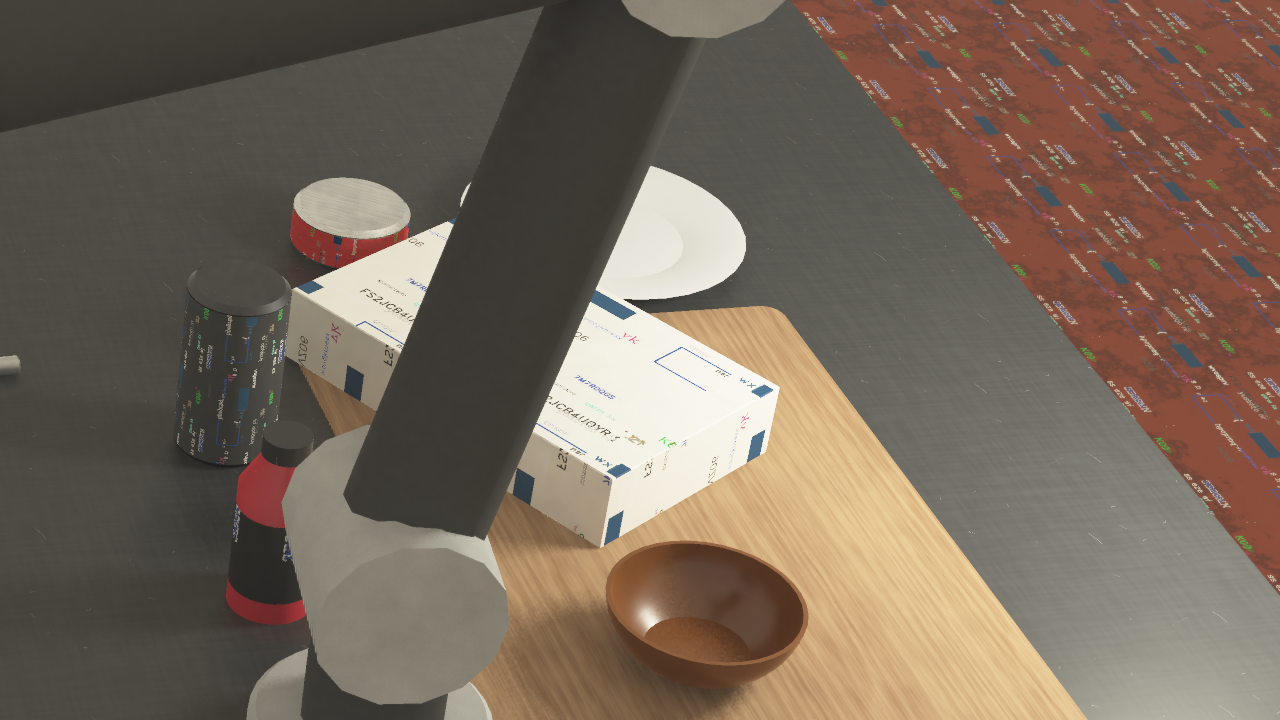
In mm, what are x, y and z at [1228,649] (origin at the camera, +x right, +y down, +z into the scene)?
(380, 187, 1966)

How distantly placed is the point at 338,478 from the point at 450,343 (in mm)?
132

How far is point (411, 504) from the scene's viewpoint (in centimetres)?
160.1

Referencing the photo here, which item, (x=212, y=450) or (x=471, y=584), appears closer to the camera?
(x=471, y=584)

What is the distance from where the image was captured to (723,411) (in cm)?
200.8

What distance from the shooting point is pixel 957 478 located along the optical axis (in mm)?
2088

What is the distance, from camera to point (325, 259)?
218.5cm

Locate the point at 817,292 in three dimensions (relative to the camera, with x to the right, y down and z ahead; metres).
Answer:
(0.133, -0.051, 2.275)

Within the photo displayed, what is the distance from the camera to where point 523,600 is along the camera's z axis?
1.888 metres

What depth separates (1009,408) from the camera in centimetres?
217.7

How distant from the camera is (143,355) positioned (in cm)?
205.8

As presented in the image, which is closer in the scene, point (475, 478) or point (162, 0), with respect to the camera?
point (162, 0)

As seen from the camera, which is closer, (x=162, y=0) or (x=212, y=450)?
(x=162, y=0)

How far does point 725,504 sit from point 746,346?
20.6cm

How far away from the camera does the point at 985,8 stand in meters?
4.590

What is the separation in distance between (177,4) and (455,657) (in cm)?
43.2

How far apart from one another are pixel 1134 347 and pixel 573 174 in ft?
7.772

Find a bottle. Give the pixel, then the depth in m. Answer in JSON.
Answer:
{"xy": [263, 530], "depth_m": 1.794}
